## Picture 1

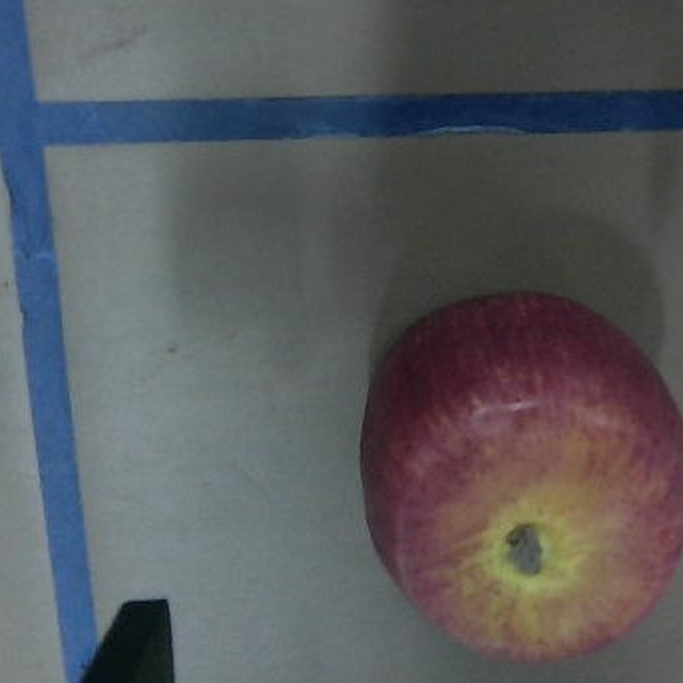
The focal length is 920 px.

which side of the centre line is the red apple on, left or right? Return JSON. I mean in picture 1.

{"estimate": "right"}

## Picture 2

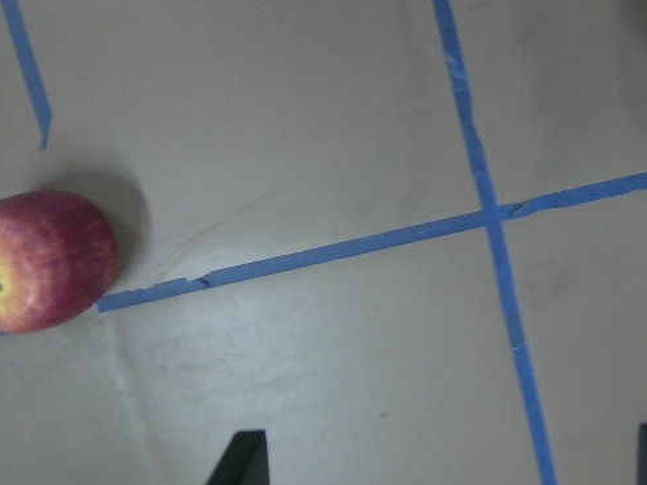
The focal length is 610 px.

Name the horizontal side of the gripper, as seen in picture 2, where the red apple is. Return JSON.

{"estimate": "left"}

